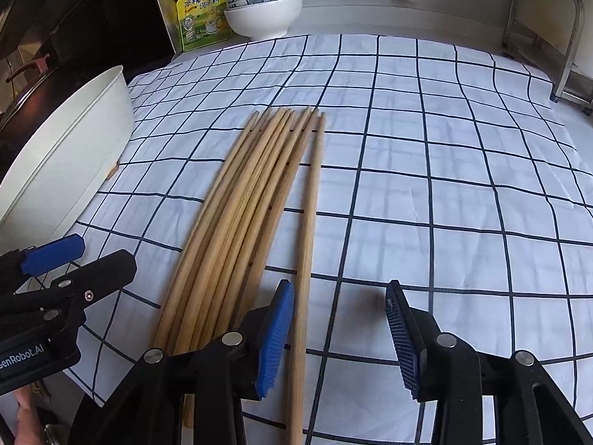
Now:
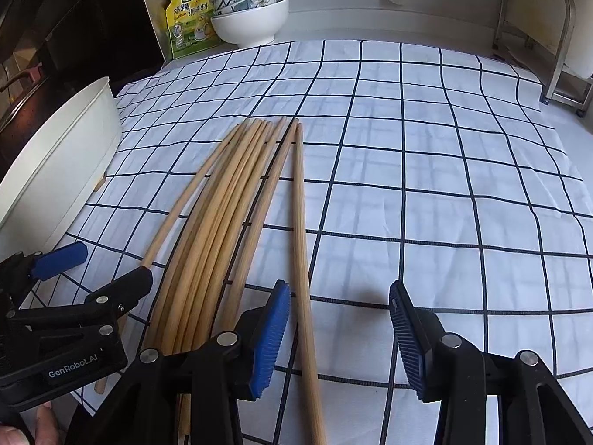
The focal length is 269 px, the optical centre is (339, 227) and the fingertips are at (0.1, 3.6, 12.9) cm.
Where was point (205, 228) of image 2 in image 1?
[231, 211]
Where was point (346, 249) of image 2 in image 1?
[377, 233]
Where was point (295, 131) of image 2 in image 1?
[318, 120]
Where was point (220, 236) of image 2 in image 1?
[246, 219]
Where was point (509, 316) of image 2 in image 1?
[532, 298]
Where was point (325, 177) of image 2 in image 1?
[352, 164]
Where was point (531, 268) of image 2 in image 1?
[549, 254]
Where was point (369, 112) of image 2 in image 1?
[390, 104]
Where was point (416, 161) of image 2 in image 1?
[439, 152]
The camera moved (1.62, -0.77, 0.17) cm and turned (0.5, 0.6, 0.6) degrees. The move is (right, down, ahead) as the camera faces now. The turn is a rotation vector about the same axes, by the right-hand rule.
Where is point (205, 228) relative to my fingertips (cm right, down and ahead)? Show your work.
Match in image 1: (231, 211)
Lens distortion: too large to triangulate
Depth ≈ 14.9 cm
Right of the camera ≈ -8.1 cm
Down from the camera ≈ 0.1 cm
Offset = (right, down, depth) - fingertips = (-8.1, 0.1, 14.9) - (0.1, 3.6, 12.9) = (-8.2, -3.5, 2.0) cm
Between the fingers? no
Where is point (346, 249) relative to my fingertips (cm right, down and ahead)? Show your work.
Match in image 1: (377, 233)
Lens distortion: small
Without the rotation = (377, 233) rotated by (-0.5, -0.6, -0.6) degrees = (374, 235)
Shift in x = 374 - 346 = 28 px
Pixels from centre = 374 - 339 = 35 px
Depth = (focal length * move right - pixels from centre * move ahead) / shift = (269 * 1.62 - 35 * 0.17) / 28 = (435.78 - 5.95) / 28 = 429.83 / 28 = 15.4 cm
Right of the camera = (x - centre x) * depth / focal length = (346 - 339) * 15.4 / 269 = 0.4 cm
Down from the camera = (y - centre y) * depth / focal length = (249 - 227) * 15.4 / 269 = 1.3 cm
Offset = (right, down, depth) - fingertips = (0.4, 1.3, 15.4) - (0.1, 3.6, 12.9) = (0.3, -2.3, 2.5) cm
Between the fingers? no
